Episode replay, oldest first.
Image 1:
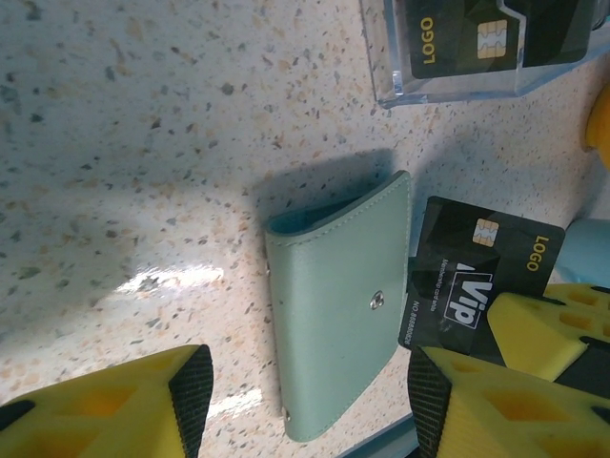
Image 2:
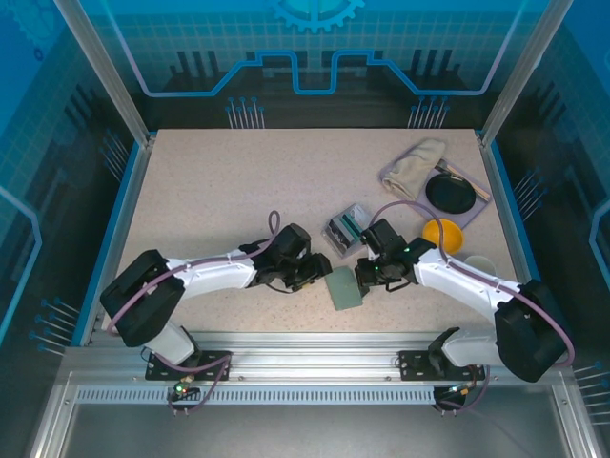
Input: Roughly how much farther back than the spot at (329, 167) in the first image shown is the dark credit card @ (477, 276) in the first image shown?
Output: 2.2 centimeters.
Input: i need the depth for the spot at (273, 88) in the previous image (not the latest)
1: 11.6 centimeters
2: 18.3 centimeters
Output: 1
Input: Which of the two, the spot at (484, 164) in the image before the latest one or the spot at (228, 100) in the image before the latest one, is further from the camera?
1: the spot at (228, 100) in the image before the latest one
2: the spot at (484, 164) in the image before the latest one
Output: 2
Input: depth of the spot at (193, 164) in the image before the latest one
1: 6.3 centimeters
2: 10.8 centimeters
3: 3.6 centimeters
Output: 2
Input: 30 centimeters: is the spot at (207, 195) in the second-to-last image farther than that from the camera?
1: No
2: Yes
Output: 1
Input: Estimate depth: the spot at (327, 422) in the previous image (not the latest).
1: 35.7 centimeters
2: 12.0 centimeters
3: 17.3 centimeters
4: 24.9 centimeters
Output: 3
